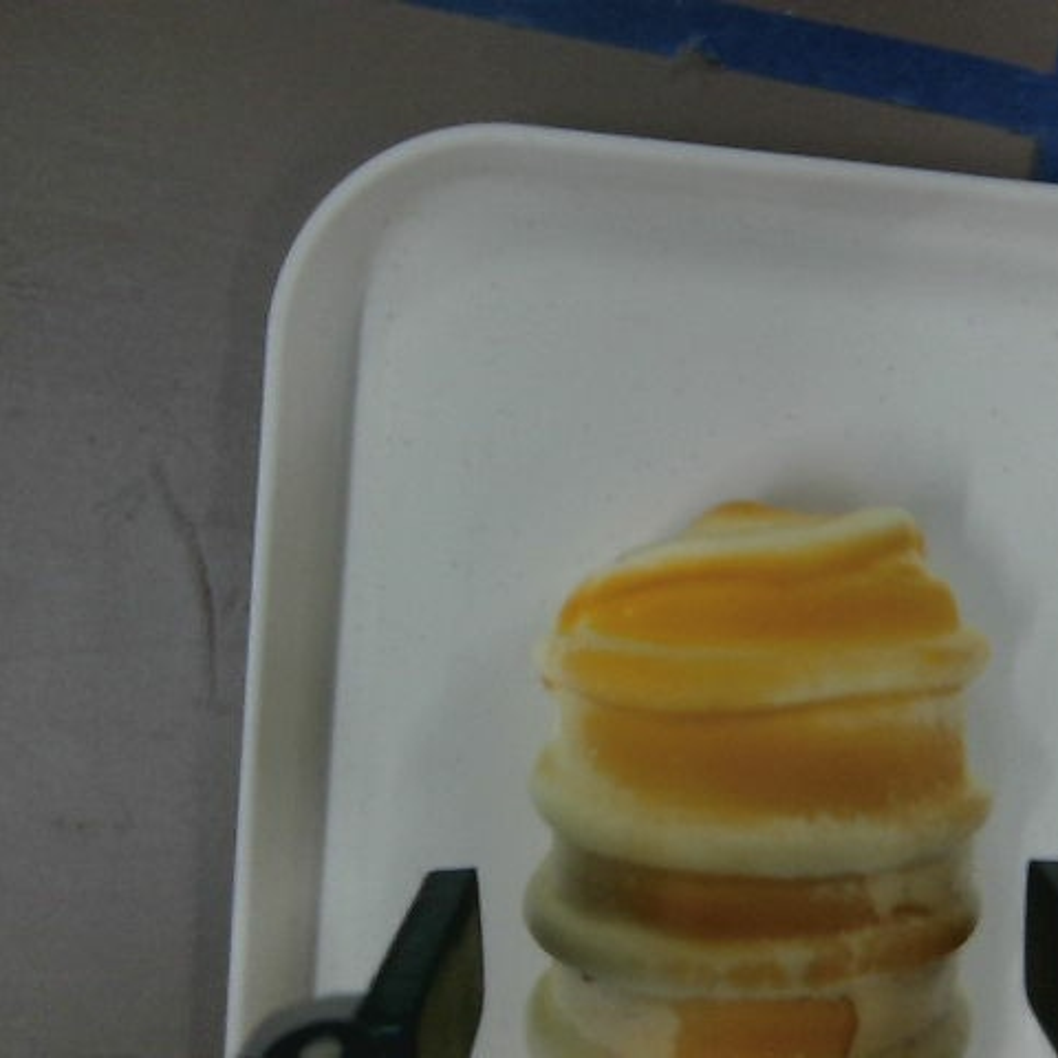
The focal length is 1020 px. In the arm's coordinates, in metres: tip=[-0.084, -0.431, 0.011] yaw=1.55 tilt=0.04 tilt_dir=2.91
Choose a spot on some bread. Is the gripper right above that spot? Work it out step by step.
Bread: pixel (757, 748)
Where the gripper would land: (749, 905)
Error right in the picture ≈ -0.001 m
Error up in the picture ≈ 0.031 m
Picture right, in the arm's axes = (cos(yaw), sin(yaw)) = (cos(1.55), sin(1.55)) = (0.021, 1.000)
Picture up, in the arm's axes = (-sin(yaw), cos(yaw)) = (-1.000, 0.021)
Move = error right * picture right + error up * picture up = -0.001 * (0.021, 1.000) + 0.031 * (-1.000, 0.021) = (-0.031, 0.000) m
Goal = tip + move = (-0.084, -0.431) + (-0.031, 0.000) = (-0.115, -0.431) m
Length of the move = sqrt((-0.031)^2 + 0.000^2) = 0.031 m
Lined up (within 0.02 m)? 0.031 >= 0.02, so no
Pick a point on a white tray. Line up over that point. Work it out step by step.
White tray: pixel (624, 331)
Where the gripper would land: (749, 905)
Error right in the picture ≈ -0.018 m
Error up in the picture ≈ 0.091 m
Picture right, in the arm's axes = (cos(yaw), sin(yaw)) = (cos(1.55), sin(1.55)) = (0.021, 1.000)
Picture up, in the arm's axes = (-sin(yaw), cos(yaw)) = (-1.000, 0.021)
Move = error right * picture right + error up * picture up = -0.018 * (0.021, 1.000) + 0.091 * (-1.000, 0.021) = (-0.091, -0.016) m
Goal = tip + move = (-0.084, -0.431) + (-0.091, -0.016) = (-0.175, -0.447) m
Length of the move = sqrt((-0.091)^2 + (-0.016)^2) = 0.092 m
Lined up already (within 0.02 m)? 0.092 >= 0.02, so no
